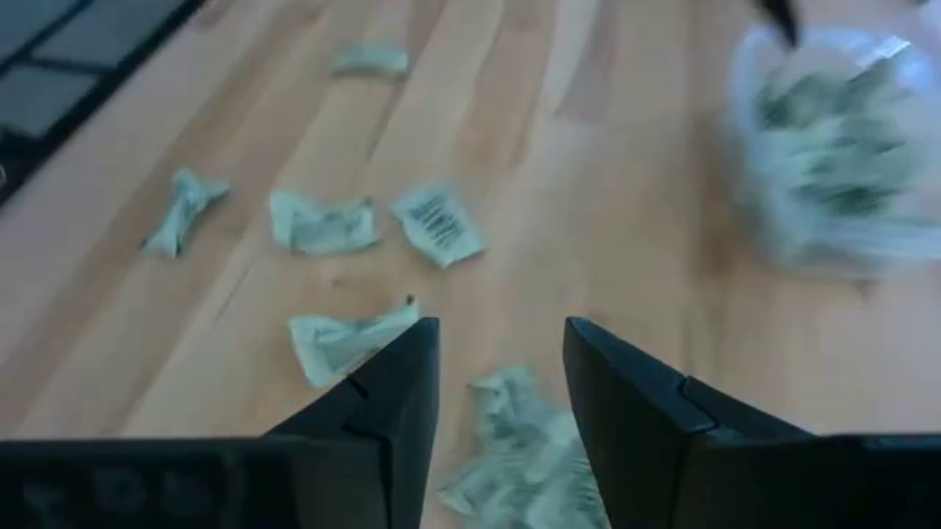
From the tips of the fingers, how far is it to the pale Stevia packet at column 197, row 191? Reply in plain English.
Distance from the claw tips to the pale Stevia packet at column 197, row 191 is estimated at 213 mm.
